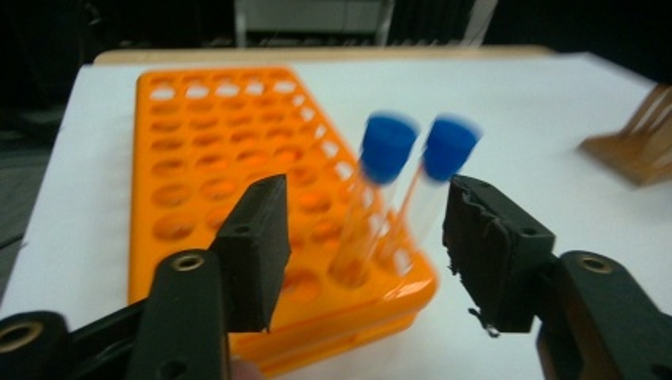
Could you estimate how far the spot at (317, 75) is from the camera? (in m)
0.416m
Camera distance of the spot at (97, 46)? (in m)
1.241m
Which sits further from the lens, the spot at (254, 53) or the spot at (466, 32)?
the spot at (466, 32)
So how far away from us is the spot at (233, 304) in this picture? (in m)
0.077m
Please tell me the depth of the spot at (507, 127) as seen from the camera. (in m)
0.380m
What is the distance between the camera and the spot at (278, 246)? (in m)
0.089m
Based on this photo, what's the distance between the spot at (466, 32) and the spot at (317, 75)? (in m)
2.580m
